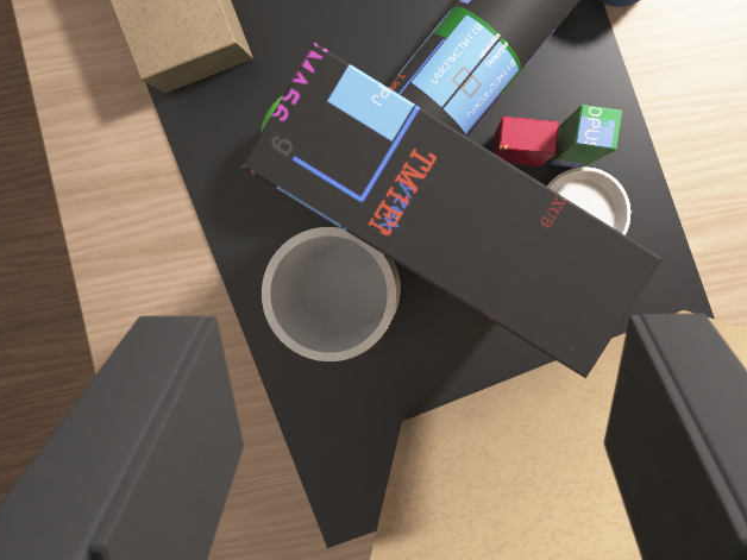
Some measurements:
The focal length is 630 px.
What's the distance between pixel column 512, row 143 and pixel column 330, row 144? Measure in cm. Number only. 17
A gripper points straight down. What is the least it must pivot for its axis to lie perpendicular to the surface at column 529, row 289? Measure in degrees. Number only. 0
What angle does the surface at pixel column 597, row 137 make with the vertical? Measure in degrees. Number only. 90
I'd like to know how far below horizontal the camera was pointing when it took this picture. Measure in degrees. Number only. 83
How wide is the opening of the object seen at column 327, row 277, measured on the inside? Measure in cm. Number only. 6
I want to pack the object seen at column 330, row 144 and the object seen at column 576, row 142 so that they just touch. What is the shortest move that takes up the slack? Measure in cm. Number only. 5
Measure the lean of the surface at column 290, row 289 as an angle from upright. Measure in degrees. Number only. 3
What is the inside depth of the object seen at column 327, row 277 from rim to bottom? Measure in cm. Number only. 6
